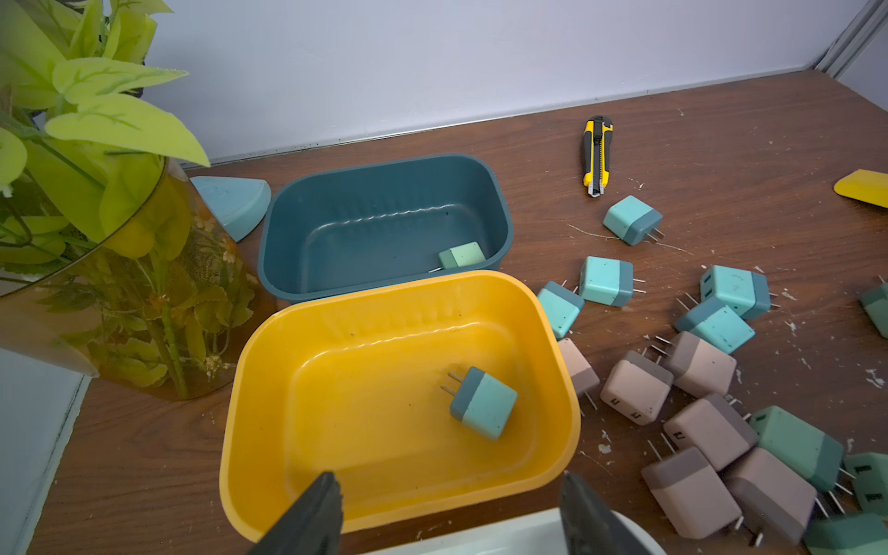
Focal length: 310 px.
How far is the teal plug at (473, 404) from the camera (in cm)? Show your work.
Actual size ≈ 4.2 cm
Endpoints: (463, 423), (490, 376)
Size in pixels = √((490 − 463)² + (423 − 376)²) = 54 px
Depth = focal length × actual size / size in pixels = 310 × 4.2 / 54 = 24.1 cm
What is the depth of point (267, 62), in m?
0.43
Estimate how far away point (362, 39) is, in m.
0.43
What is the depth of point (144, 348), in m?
0.25
